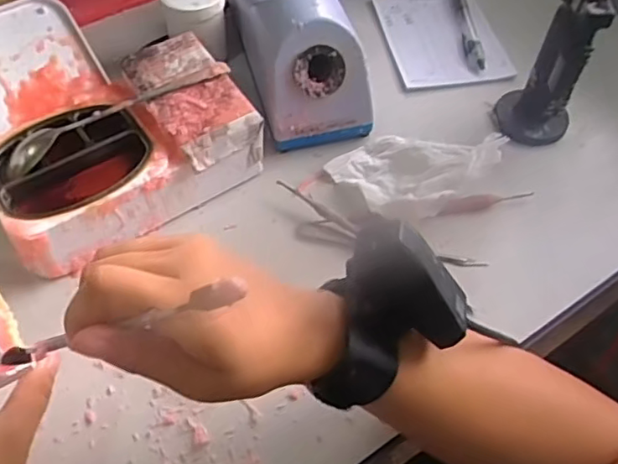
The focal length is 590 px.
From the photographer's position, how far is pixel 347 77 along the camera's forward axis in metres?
0.458

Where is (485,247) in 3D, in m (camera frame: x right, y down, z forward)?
(0.133, 0.012, 0.447)

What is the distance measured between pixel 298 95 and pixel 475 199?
0.508 feet

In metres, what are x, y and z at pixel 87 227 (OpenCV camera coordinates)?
(-0.150, -0.003, 0.398)

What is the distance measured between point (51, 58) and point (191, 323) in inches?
13.47

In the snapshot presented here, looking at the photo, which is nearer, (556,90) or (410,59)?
(556,90)

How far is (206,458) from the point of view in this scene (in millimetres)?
346

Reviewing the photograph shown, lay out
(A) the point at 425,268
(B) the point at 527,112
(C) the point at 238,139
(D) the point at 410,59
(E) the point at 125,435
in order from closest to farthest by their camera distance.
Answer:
(A) the point at 425,268, (E) the point at 125,435, (C) the point at 238,139, (B) the point at 527,112, (D) the point at 410,59

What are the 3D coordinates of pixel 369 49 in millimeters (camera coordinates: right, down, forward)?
(58, -177, 573)

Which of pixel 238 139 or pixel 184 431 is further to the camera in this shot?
pixel 238 139

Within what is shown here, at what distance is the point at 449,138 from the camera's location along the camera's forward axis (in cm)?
49.6

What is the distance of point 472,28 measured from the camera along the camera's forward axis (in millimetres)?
568

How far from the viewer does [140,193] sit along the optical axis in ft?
1.331

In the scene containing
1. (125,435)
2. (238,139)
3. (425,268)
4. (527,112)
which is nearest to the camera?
(425,268)

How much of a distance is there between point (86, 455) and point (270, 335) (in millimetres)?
168

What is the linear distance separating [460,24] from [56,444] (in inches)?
19.56

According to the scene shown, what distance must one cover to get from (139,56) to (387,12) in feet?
0.871

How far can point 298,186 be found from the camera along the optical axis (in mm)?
470

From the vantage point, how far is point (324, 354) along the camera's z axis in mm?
278

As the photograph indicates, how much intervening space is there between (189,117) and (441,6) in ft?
1.027

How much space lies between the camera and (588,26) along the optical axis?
0.387 meters

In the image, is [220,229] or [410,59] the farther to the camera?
[410,59]

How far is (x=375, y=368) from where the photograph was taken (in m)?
0.287
